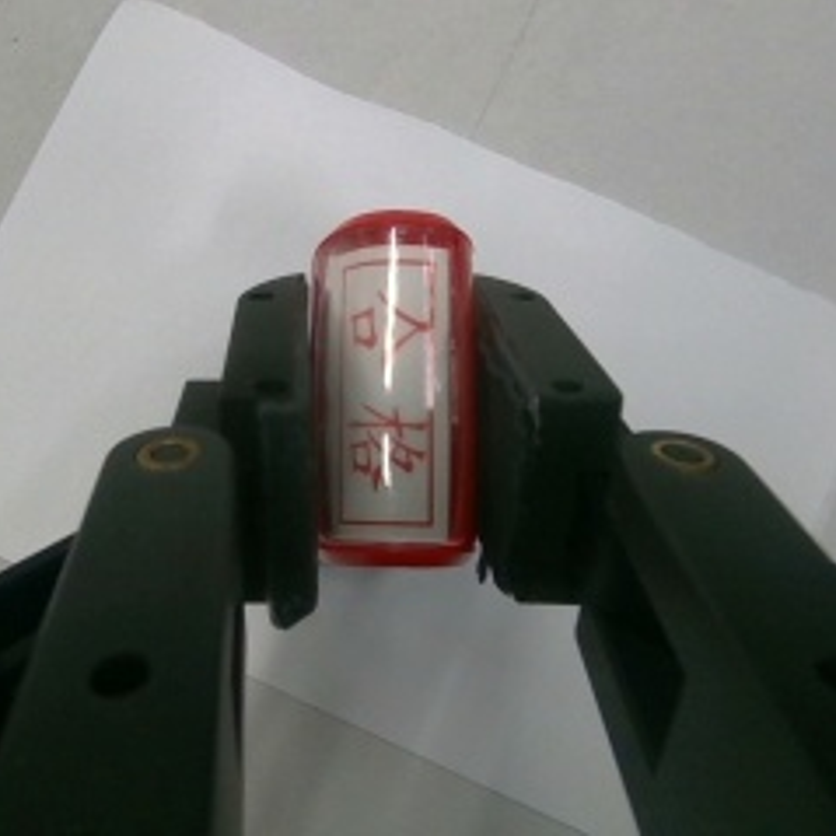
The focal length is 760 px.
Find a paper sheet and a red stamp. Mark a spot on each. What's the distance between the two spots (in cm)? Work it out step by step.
Paper sheet: at (117, 260), depth ≈ 13.5 cm
Red stamp: at (390, 390), depth ≈ 10.2 cm
Gap in the image plane ≈ 5.2 cm
Depth gap = 13.5 - 10.2 = 3.3 cm
Straight-line distance = √(gap in the image plane² + depth gap²) = √(5.2² + 3.3²) = 6.2 cm
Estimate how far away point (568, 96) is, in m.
0.14
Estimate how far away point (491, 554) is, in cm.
9.7
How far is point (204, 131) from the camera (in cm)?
13.8
